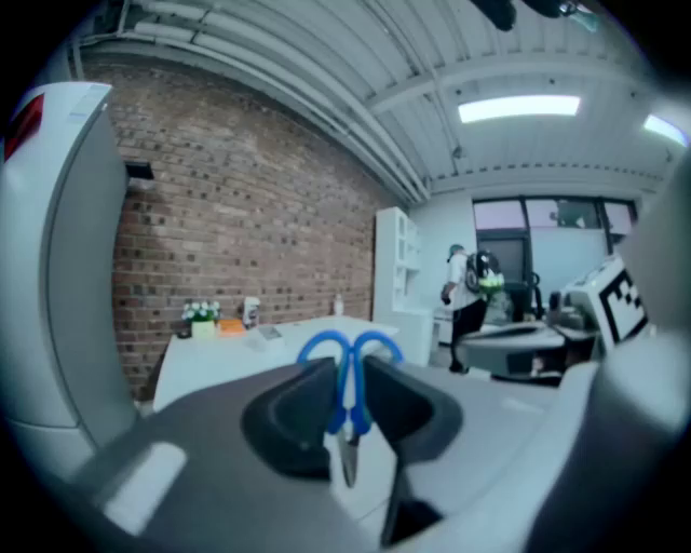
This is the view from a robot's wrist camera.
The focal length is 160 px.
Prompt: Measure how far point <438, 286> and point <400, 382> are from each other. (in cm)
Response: 271.4 cm

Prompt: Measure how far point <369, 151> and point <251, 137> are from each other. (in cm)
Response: 127.7 cm

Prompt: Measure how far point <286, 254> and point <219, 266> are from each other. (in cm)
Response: 43.7 cm

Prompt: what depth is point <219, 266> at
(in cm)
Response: 77.0 cm

